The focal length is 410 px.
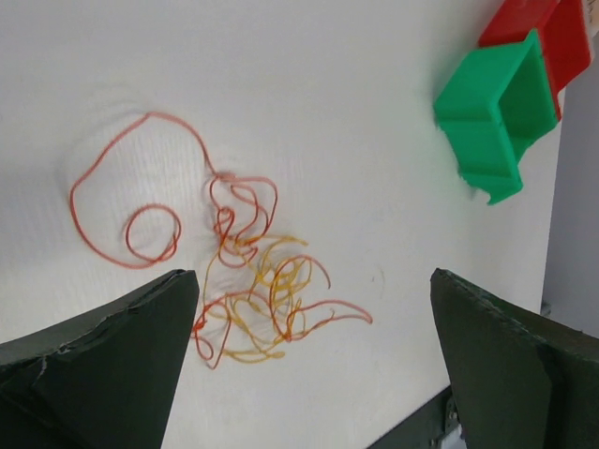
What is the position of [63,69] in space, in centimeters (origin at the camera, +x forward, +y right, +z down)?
(24.8, -14.1, -9.3)

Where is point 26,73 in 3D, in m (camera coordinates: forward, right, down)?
(0.239, -0.156, -0.087)

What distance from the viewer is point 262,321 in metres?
0.37

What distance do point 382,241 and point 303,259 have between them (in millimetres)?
114

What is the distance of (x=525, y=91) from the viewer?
492 millimetres

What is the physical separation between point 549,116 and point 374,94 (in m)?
0.26

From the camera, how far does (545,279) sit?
842mm

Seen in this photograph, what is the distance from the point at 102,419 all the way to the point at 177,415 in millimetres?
283

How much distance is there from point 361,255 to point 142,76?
0.892 feet

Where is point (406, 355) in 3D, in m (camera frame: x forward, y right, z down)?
(0.529, 0.141, 0.173)

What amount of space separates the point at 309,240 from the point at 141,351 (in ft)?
0.96

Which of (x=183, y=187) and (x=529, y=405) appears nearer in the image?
(x=529, y=405)

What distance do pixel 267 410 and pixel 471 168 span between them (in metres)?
0.38

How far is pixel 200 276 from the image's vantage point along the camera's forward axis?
1.075 feet

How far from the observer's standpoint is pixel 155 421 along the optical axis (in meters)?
0.11

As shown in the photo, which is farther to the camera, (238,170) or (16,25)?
(238,170)

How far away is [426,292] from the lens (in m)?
0.53

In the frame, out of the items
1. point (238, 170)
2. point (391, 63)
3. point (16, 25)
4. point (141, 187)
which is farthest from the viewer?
point (391, 63)

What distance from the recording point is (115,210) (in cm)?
28.1

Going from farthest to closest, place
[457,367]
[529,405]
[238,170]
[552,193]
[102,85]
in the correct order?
[552,193] > [238,170] > [102,85] > [457,367] > [529,405]

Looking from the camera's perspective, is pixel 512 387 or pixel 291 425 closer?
pixel 512 387

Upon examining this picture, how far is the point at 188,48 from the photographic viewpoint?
0.953 feet

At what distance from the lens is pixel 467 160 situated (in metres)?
0.51
